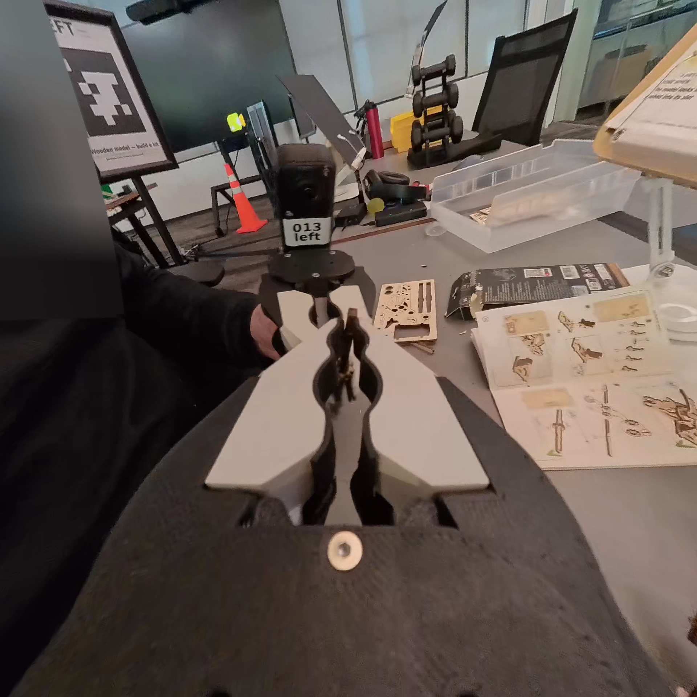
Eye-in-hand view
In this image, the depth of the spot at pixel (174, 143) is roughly 323.4 cm.
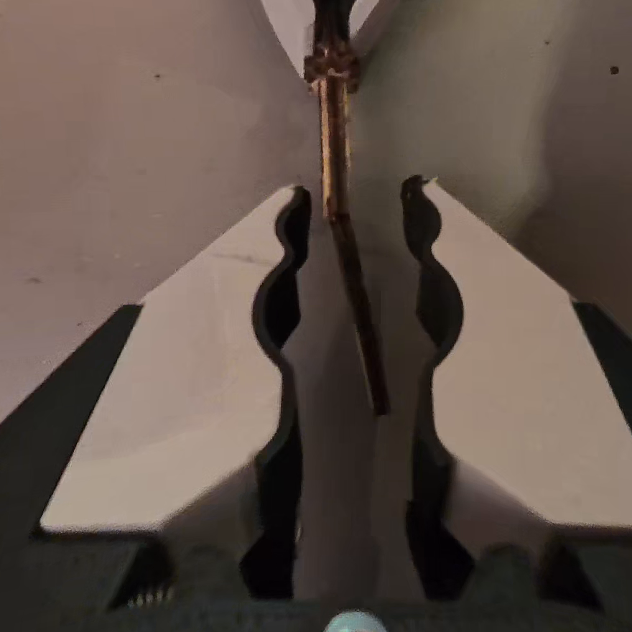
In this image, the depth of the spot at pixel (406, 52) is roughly 16.9 cm.
